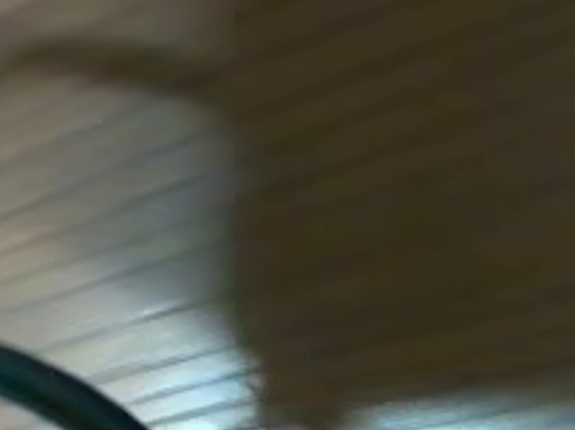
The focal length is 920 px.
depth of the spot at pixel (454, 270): 10.4 cm
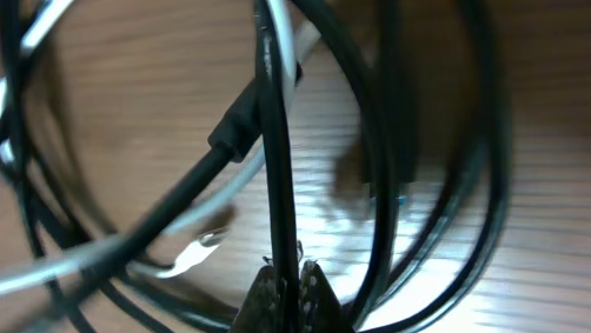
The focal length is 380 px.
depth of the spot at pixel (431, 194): 11.0 cm
